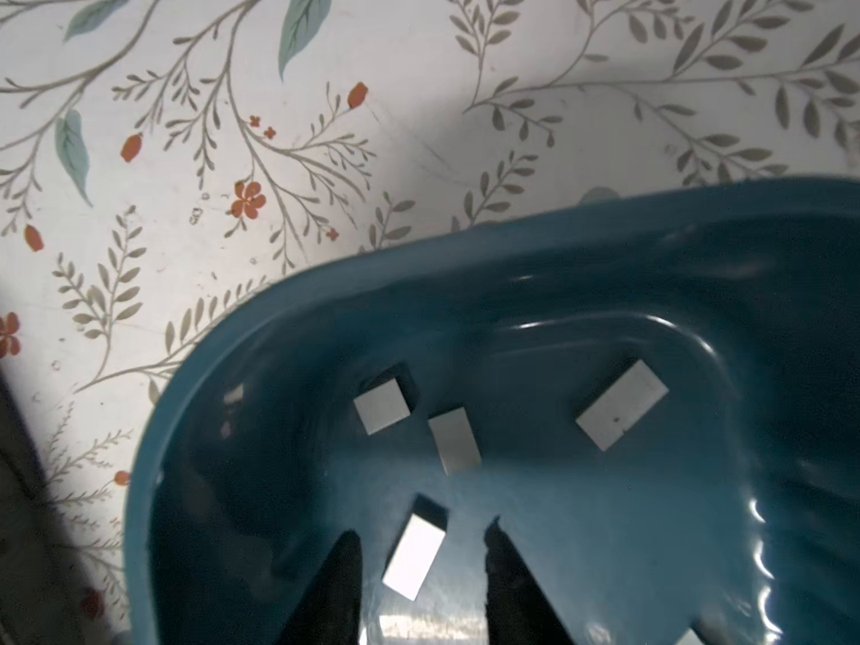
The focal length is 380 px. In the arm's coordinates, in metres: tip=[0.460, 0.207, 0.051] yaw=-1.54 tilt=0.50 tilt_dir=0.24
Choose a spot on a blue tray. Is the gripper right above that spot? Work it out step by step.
Blue tray: at (782, 515)
Where the gripper would land: (430, 499)
Gap right in the image ≈ 0.101 m
Gap up in the image ≈ 0.002 m
Image right, in the arm's axes = (cos(yaw), sin(yaw)) = (cos(-1.54), sin(-1.54)) = (0.031, -1.000)
Image up, in the arm's axes = (-sin(yaw), cos(yaw)) = (1.000, 0.031)
Move = gap right × image right + gap up × image up = 0.101 × (0.031, -1.000) + 0.002 × (1.000, 0.031) = (0.005, -0.101) m
Target = tip + move = (0.460, 0.207) + (0.005, -0.101) = (0.465, 0.106) m
Length of the move = √(0.005² + (-0.101)²) = 0.101 m
Lined up (within 0.02 m)? 0.101 ≥ 0.02, so no
